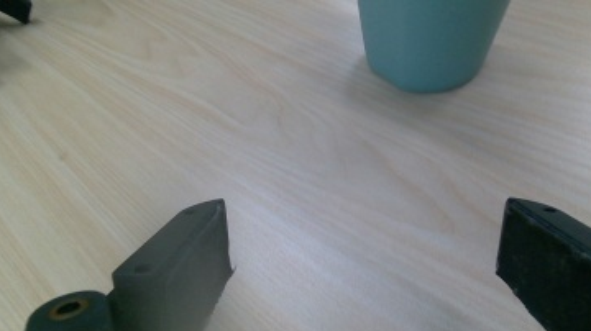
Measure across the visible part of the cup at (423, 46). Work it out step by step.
Physical size ≈ 6.7 cm
Edges: (365, 46), (490, 46)
Size in the image = 490 - 365 = 125 px
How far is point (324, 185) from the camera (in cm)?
17.8
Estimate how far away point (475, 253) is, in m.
0.151
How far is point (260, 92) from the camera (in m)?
0.223
